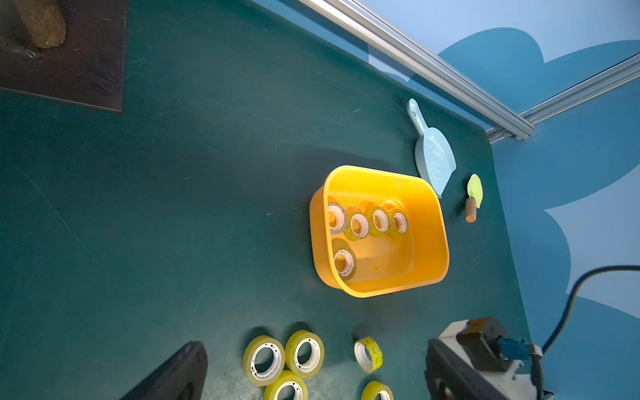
(1) From the camera's viewpoint, is the spot at column 541, row 240 closer in than the spot at column 123, row 239?
Solution: Nope
(2) Is the orange-yellow plastic storage box seen at column 426, row 221 less than 8 in away from where the picture was taken?
Solution: Nope
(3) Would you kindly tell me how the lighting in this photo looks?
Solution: Fairly bright and clear
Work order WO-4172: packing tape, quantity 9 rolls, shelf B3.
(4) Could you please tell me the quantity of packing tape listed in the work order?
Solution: The work order lists 9 rolls of packing tape.
(5) I'd like to know which is nearer the camera: the spot at column 472, row 35 or the spot at column 321, row 223.
Solution: The spot at column 321, row 223
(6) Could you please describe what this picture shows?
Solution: A gripper's camera looks down on a dark green surface with rolls of tape, some of them inside a yellow bin, along with a light blue dustpan and a few other items near a blue wall.
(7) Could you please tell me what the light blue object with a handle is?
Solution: A dustpan
(8) From the camera, how far is the spot at column 163, row 220? I need it in inches.
Solution: 9.5 in
